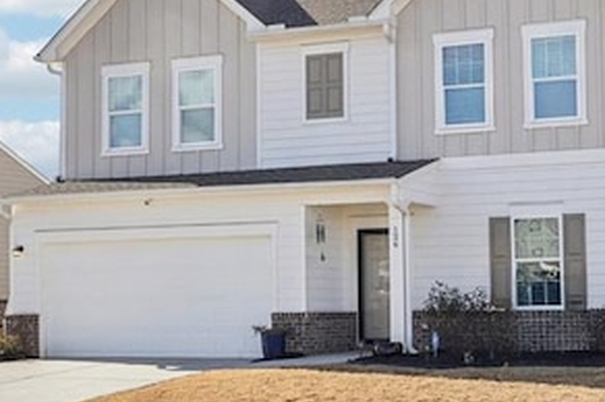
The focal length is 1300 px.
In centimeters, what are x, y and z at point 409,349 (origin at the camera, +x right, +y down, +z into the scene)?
(184, 255, 2236)

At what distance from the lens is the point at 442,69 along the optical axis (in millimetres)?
23814

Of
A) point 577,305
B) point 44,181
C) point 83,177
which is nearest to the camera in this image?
point 577,305

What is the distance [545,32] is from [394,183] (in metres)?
4.08

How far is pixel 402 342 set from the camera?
72.9 feet

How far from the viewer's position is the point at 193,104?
26166 millimetres

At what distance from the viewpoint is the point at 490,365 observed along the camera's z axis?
19828 millimetres

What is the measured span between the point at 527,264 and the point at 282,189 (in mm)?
4478

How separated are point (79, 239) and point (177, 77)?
3.84m

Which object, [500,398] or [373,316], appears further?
[373,316]

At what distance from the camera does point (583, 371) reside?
1792cm

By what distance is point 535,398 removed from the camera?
15.8 meters

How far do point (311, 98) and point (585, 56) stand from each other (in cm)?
541

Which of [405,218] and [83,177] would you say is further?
[83,177]

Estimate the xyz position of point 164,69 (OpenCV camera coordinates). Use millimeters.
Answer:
(-2752, -2638, 26359)

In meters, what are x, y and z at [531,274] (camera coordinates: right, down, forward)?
(3.99, 1.28, 22.56)

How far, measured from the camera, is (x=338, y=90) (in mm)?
24788

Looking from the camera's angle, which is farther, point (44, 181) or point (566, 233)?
point (44, 181)

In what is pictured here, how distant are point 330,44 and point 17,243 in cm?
713

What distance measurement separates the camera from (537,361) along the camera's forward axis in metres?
19.9

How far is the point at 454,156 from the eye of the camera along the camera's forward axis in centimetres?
2346

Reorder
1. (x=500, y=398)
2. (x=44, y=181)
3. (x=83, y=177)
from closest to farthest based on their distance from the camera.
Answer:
(x=500, y=398), (x=83, y=177), (x=44, y=181)

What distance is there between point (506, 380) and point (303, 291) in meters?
6.02
